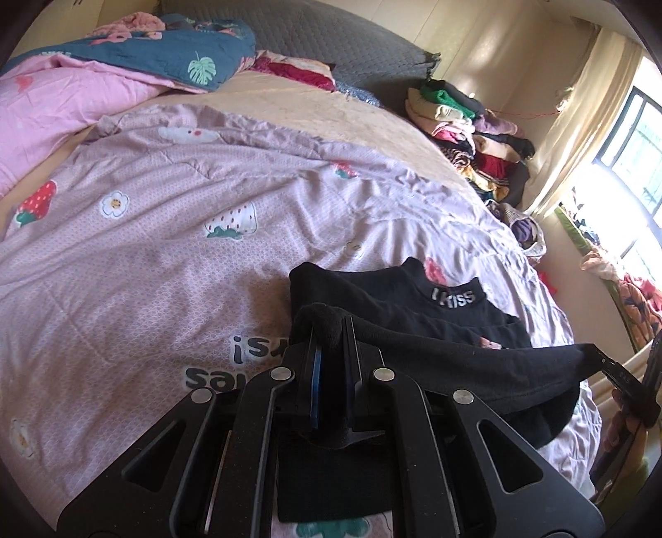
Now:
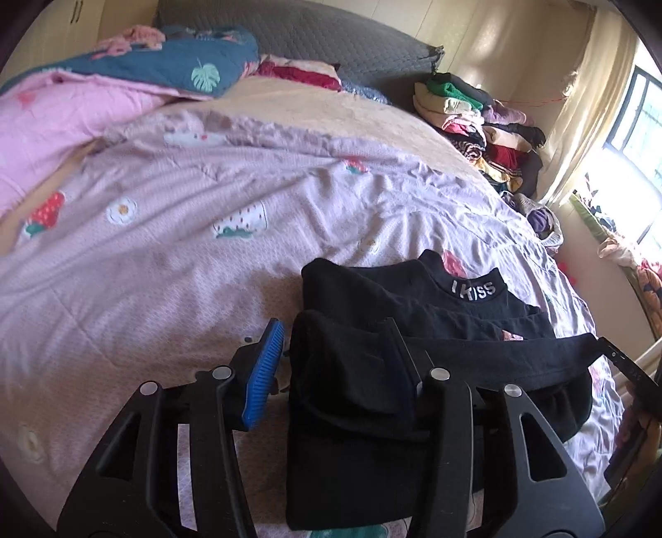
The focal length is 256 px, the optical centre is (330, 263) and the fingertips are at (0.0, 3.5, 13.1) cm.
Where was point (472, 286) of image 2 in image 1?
[452, 294]
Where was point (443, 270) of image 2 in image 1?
[425, 277]
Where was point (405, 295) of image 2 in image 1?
[386, 300]
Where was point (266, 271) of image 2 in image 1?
[254, 272]
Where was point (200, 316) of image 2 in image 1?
[191, 314]
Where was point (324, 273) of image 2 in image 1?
[311, 276]
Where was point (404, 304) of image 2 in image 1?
[385, 309]
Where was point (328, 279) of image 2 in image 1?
[314, 282]
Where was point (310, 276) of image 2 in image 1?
[297, 279]
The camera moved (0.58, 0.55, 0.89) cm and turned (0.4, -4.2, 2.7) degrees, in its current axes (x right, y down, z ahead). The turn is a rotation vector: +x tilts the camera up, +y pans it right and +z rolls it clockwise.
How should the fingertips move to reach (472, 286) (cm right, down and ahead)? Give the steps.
Match in image 1: (452, 294)
Lens distortion: too large to triangulate
Estimated depth ≈ 29.9 cm
Right of the camera ≈ 18.7 cm
Down from the camera ≈ 3.0 cm
Offset = (right, down, depth) - fingertips = (18.7, 3.0, 29.9) - (0.0, 3.5, 13.1) = (18.7, -0.5, 16.8) cm
Between the fingers? no
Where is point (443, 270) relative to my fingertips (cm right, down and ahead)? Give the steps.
Match in image 1: (425, 277)
Lens distortion: small
With the camera's turn undone = (425, 277) rotated by (-0.4, 4.2, -2.7) degrees = (448, 274)
Disparity in x = 448 - 443 = 5 px, too small to triangulate
Estimated depth ≈ 28.8 cm
Right of the camera ≈ 13.7 cm
Down from the camera ≈ 0.7 cm
Offset = (right, down, depth) - fingertips = (13.7, 0.7, 28.8) - (0.0, 3.5, 13.1) = (13.7, -2.8, 15.7) cm
Between the fingers? no
